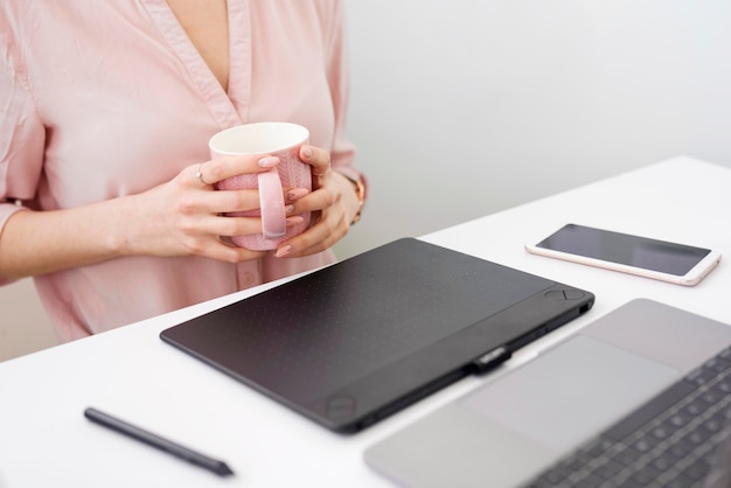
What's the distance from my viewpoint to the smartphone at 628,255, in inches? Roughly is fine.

43

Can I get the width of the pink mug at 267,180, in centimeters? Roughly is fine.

8

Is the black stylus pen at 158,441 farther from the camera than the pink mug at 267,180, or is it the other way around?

pink mug

